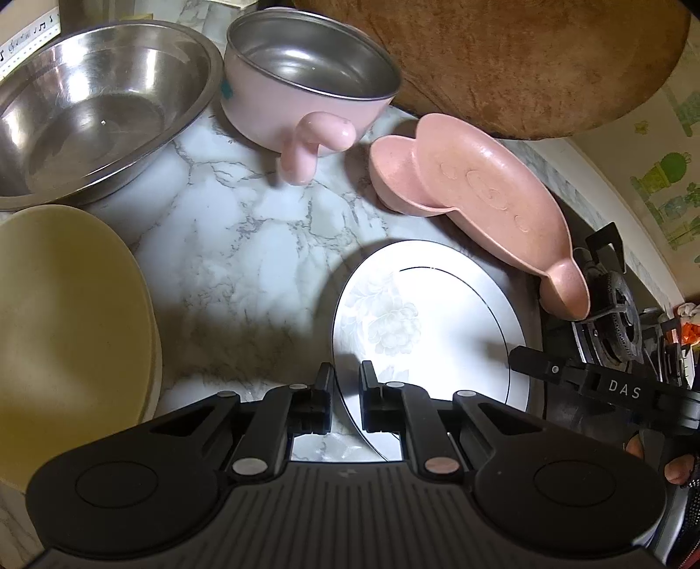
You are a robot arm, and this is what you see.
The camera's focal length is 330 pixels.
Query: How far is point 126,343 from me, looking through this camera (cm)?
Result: 9.0cm
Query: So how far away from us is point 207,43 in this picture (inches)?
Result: 6.2in
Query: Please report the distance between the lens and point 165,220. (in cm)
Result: 16.6cm
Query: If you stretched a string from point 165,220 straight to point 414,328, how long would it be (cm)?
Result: 16.3cm
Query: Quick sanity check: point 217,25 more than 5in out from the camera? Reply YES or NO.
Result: YES
